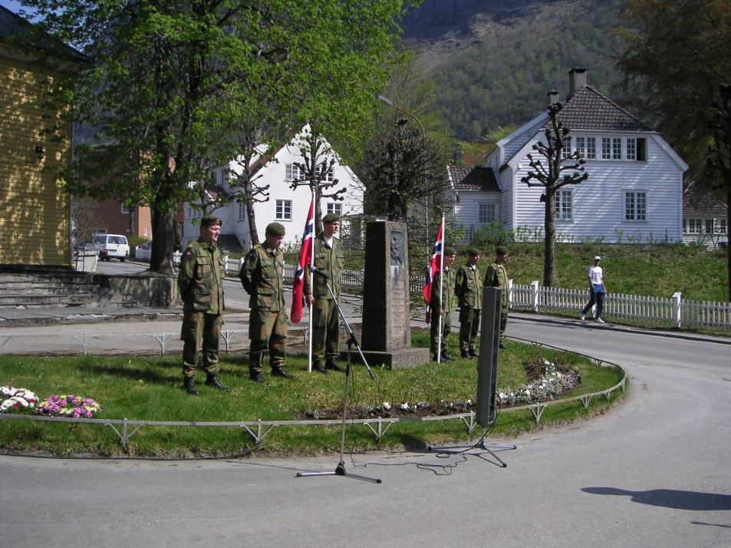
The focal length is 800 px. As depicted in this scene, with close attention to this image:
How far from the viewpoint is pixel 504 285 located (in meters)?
15.0

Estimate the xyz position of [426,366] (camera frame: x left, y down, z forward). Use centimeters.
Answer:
(-96, 147, 1263)

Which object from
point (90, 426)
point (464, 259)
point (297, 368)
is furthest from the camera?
point (464, 259)

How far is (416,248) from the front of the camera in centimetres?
1684

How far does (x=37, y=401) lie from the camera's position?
8391 mm

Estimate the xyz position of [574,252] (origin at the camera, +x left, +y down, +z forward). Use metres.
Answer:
(-11.21, -1.17, 42.72)

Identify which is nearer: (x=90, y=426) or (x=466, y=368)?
(x=90, y=426)

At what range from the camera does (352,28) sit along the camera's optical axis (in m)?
25.1

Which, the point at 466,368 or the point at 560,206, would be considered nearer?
the point at 466,368

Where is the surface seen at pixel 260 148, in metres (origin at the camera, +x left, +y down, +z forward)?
(6.30, -7.52, 47.69)

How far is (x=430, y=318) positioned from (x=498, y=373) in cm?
213

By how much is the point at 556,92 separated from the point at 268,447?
40939mm

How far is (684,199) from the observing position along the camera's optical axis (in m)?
59.0

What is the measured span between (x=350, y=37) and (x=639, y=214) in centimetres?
2713

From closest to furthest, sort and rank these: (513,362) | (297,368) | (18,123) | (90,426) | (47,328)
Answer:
(90,426), (297,368), (513,362), (47,328), (18,123)

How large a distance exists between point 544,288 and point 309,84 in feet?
38.6

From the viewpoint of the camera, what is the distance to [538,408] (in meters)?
9.91

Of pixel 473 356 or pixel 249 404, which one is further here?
pixel 473 356

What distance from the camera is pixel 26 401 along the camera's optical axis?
830 cm

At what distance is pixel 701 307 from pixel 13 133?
2137 cm

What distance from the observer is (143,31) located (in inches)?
769

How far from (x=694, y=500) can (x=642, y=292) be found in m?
28.9

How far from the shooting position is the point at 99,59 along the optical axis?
21.5 m
